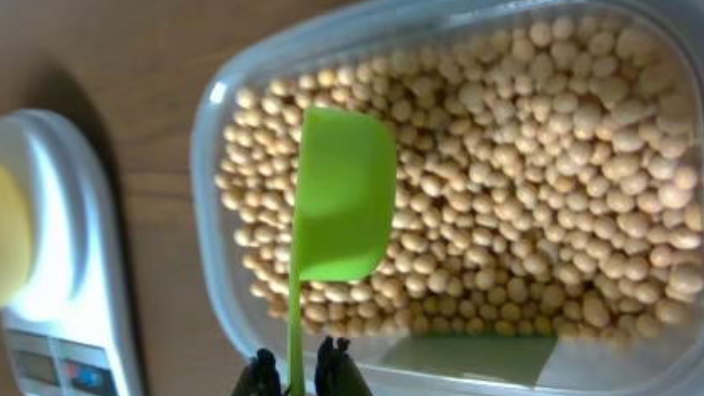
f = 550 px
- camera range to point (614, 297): 16.2 cm.
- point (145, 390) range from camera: 34.6 cm.
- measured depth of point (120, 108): 33.1 cm.
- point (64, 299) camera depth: 33.4 cm.
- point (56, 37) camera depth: 36.0 cm.
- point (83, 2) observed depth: 33.9 cm.
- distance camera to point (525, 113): 16.0 cm.
